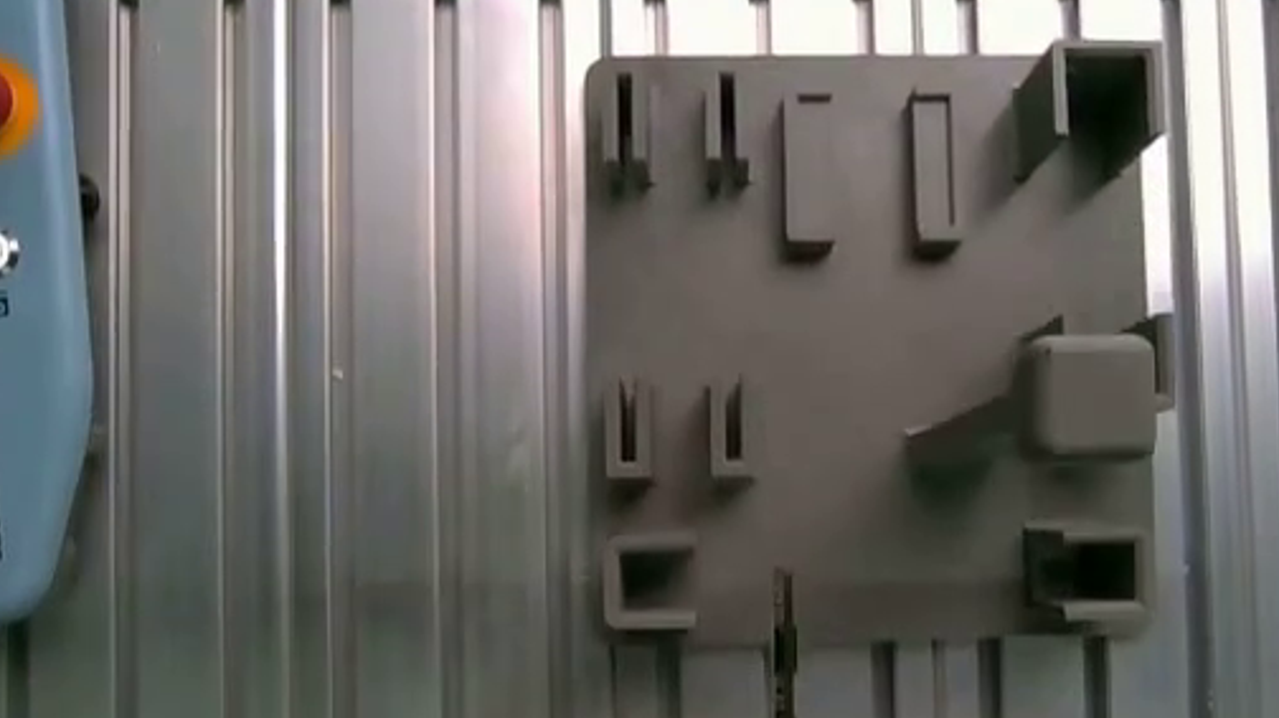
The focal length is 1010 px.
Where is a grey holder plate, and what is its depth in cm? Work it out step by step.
Location: (833, 242)
Edge pixels: (870, 60), (881, 639)
Size in the image = √((881 - 870)² + (639 - 60)²) = 579 px
True size ≈ 21.4 cm
Depth = focal length · true size / size in the image = 1010 · 21.4 / 579 = 37.3 cm
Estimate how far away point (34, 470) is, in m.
0.331
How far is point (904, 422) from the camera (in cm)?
36.7
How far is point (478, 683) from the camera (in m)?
0.367
